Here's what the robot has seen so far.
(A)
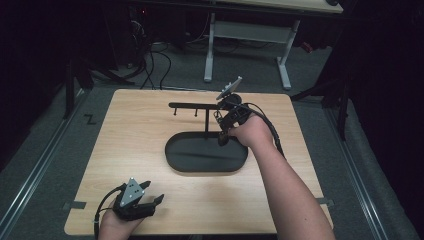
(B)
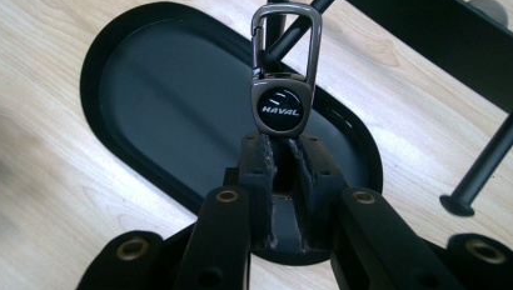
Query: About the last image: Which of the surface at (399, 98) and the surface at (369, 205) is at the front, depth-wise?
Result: the surface at (369, 205)
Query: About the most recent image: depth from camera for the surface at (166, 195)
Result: approximately 0.268 m
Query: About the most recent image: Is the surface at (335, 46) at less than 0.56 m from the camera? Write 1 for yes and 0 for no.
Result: 1
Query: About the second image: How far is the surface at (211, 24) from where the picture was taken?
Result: approximately 0.269 m
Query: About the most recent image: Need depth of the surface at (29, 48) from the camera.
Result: approximately 0.280 m
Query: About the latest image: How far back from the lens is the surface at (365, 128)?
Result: approximately 0.242 m
